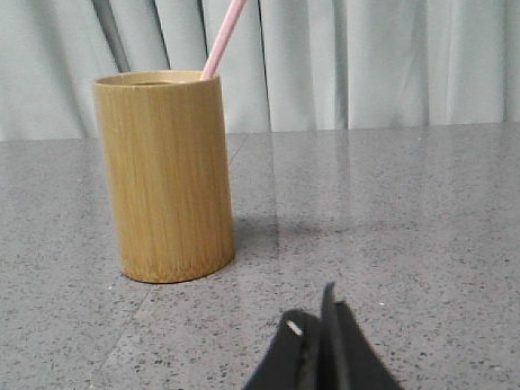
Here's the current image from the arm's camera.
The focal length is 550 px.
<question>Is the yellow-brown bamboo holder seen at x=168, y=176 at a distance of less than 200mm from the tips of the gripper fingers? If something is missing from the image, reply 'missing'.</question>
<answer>no</answer>
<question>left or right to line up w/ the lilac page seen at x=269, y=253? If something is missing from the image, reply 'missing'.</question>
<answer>missing</answer>
